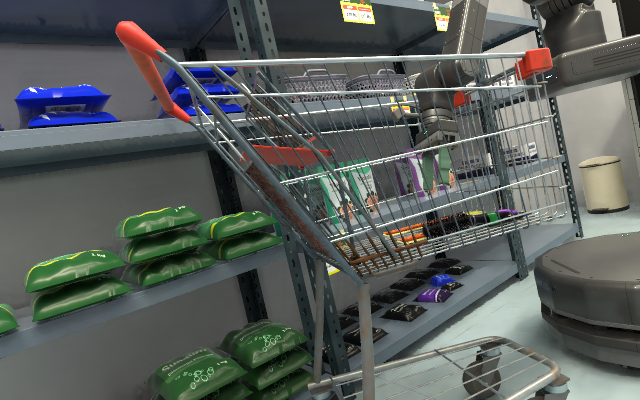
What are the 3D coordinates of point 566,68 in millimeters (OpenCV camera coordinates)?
(637, -340, 1026)

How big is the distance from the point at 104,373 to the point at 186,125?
0.80 metres

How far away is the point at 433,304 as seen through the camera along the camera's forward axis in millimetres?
1571

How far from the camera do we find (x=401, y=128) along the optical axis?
215.0cm

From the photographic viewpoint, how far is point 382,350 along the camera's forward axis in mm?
1281

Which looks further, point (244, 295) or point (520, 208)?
point (520, 208)

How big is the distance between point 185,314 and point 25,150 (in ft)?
2.30

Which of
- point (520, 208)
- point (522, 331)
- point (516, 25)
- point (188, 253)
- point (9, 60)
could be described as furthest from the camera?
point (520, 208)

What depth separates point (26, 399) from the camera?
3.569ft

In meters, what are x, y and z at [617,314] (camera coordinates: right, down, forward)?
(0.739, 0.284, 0.986)

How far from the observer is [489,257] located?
6.707ft

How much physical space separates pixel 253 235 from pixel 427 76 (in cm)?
63.0

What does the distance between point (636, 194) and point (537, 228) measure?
1098 mm

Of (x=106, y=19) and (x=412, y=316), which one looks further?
(x=412, y=316)

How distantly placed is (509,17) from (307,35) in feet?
3.70

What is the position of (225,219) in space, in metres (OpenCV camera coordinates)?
(-0.263, 0.054, 1.106)

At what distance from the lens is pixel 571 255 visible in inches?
49.84

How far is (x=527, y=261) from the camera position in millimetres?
1907

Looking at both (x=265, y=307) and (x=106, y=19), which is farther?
(x=265, y=307)

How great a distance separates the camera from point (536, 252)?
197.1 centimetres

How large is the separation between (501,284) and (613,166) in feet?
5.15

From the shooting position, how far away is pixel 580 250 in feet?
4.25

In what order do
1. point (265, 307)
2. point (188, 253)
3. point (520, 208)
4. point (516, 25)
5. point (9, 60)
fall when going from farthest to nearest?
1. point (520, 208)
2. point (516, 25)
3. point (265, 307)
4. point (9, 60)
5. point (188, 253)
